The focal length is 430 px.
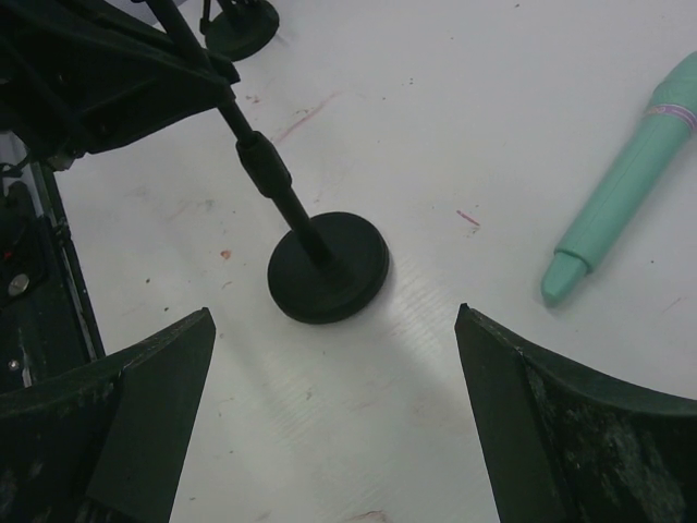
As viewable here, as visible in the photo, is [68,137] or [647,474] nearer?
[647,474]

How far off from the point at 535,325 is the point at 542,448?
256mm

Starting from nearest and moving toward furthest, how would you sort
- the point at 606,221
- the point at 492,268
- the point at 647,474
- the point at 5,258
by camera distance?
the point at 647,474
the point at 606,221
the point at 492,268
the point at 5,258

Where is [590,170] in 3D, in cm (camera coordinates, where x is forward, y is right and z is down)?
(35.8, 20.2, -7.9)

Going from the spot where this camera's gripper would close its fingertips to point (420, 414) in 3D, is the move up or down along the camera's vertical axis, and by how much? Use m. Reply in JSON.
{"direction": "down", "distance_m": 0.093}

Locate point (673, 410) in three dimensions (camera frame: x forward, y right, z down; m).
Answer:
(0.061, 0.046, 0.021)

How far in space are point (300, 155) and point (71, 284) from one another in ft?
1.01

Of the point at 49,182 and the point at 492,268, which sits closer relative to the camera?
the point at 492,268

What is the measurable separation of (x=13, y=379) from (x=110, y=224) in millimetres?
194

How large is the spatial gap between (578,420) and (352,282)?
29.3cm

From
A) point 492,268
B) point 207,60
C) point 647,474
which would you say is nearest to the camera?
point 647,474

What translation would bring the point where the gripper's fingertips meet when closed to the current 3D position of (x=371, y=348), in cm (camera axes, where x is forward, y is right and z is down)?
(20.1, 2.3, 4.9)

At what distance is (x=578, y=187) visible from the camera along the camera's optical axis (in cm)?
35.4

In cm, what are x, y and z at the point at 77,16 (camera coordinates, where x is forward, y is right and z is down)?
(19.7, -12.8, -11.5)

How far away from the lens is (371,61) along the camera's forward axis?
494mm

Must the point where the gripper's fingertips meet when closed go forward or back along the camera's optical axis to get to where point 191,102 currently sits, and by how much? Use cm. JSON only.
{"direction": "forward", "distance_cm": 8.2}

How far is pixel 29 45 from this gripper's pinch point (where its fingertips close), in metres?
0.19

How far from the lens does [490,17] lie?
0.47 m

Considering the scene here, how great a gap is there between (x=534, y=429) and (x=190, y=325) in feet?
0.32

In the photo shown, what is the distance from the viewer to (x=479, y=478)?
0.29m

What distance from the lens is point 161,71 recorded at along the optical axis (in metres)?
0.22

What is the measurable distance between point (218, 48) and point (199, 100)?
41.4 cm

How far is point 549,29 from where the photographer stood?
1.429 ft

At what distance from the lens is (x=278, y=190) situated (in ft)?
0.90

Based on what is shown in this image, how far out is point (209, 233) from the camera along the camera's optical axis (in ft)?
1.50

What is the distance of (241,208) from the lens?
458 millimetres
